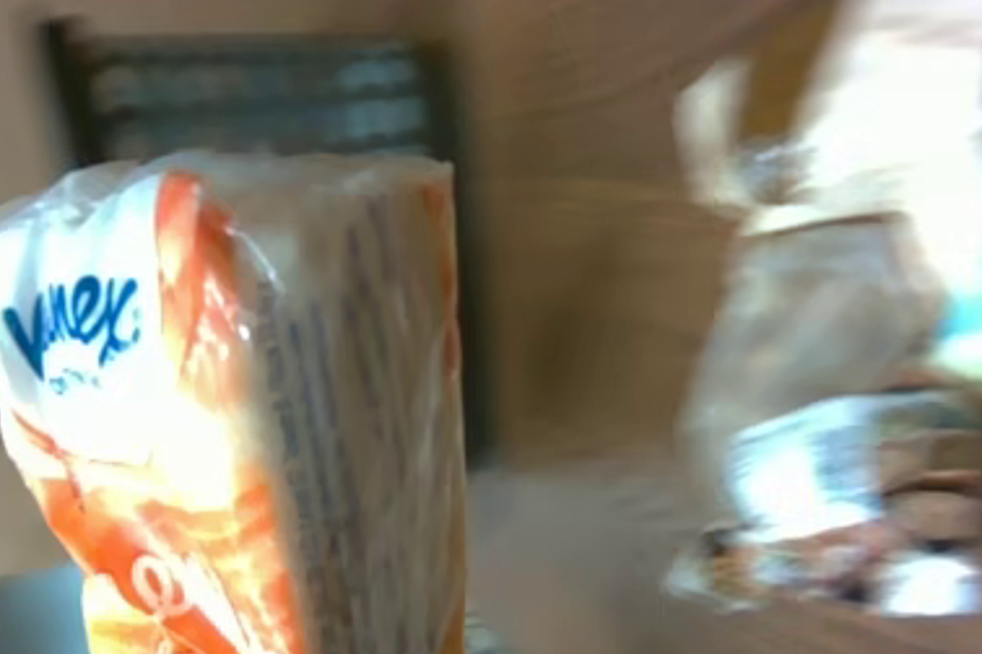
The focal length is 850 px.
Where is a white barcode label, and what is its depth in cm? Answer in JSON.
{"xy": [801, 458], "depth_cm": 25.3}
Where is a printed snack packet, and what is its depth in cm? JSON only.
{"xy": [305, 255], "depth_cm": 7.2}
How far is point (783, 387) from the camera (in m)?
0.30
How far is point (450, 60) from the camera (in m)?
0.59
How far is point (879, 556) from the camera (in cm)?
23.1
